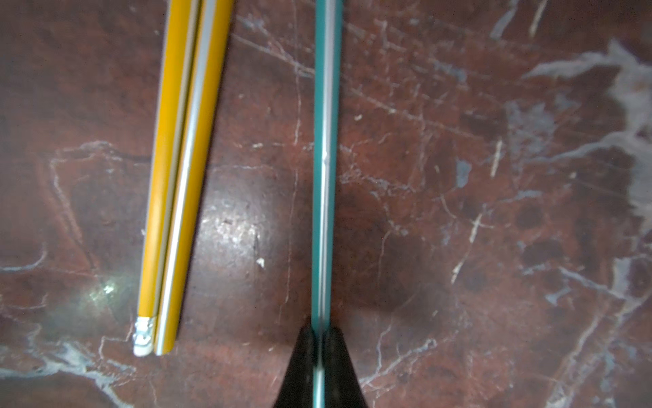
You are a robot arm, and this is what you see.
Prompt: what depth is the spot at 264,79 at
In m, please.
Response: It's 0.071 m away.

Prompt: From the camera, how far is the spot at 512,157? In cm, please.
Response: Roughly 7.6 cm from the viewpoint.

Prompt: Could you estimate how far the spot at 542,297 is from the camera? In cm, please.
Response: Estimated at 9.1 cm.

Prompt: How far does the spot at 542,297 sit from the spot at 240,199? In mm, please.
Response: They're about 123 mm apart.

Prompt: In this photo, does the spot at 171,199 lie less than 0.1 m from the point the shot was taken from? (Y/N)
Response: Y

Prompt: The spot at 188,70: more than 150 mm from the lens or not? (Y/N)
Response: N

